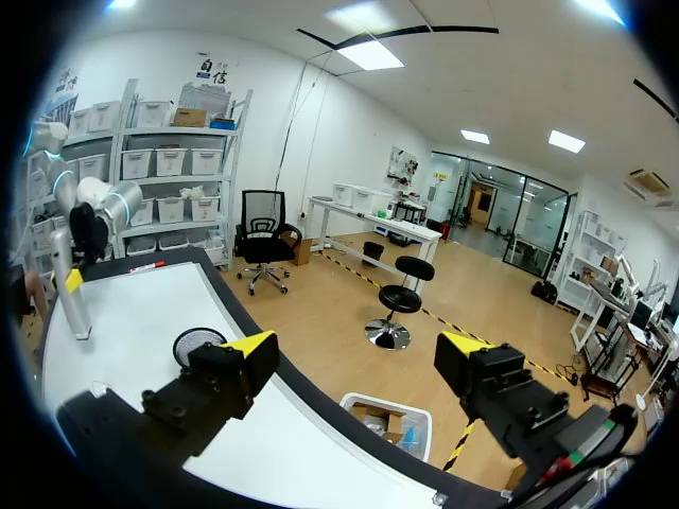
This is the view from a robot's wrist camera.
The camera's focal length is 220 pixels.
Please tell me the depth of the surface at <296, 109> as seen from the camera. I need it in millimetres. Roughly 2388 mm.
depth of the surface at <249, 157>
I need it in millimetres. The depth is 2201 mm.
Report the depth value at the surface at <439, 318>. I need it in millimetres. I'd say 2059 mm.
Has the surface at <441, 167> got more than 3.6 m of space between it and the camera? Yes.
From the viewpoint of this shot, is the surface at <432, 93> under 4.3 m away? Yes.
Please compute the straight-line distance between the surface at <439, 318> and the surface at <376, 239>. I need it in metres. roughly 2.412 m
